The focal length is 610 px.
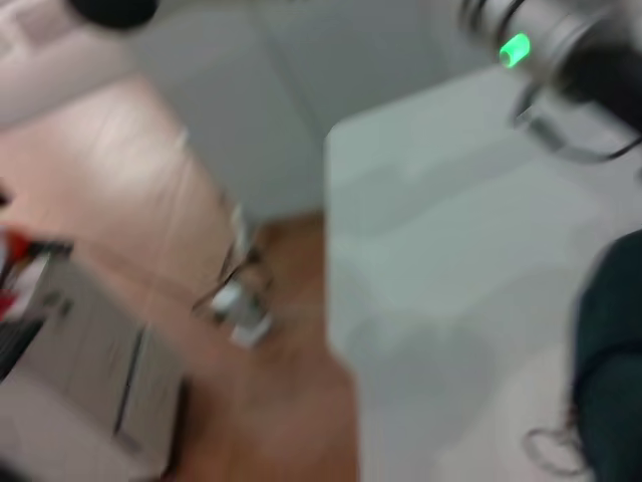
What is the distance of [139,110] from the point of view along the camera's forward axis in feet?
9.667

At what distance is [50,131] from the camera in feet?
10.412

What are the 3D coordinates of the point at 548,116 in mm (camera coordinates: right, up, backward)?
(228, 131, -634)

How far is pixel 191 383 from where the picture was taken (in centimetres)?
151.4

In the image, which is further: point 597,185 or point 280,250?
point 280,250

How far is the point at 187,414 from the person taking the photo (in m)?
1.449

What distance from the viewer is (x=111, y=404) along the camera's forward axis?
1257 mm

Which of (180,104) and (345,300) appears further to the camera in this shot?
(180,104)

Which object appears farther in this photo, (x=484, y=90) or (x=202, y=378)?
(x=202, y=378)

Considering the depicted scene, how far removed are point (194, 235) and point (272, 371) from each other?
0.705m

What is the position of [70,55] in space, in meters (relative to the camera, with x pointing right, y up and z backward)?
(-1.112, 0.814, -2.656)

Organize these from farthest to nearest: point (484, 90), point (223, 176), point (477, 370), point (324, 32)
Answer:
point (223, 176), point (324, 32), point (484, 90), point (477, 370)

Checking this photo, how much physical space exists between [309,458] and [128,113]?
2249mm

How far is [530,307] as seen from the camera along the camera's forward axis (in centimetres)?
46.7

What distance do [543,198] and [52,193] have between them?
248.0 cm

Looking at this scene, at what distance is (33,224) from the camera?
245.7 cm

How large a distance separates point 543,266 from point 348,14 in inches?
38.95

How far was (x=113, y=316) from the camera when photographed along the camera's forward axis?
136.9cm

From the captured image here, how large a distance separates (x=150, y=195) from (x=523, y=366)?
6.695ft

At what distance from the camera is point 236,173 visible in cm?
163.5

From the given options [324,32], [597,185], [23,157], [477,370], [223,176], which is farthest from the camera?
[23,157]

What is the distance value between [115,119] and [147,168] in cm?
66.6

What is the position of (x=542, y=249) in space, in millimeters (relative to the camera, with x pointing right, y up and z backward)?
(177, -5, -505)
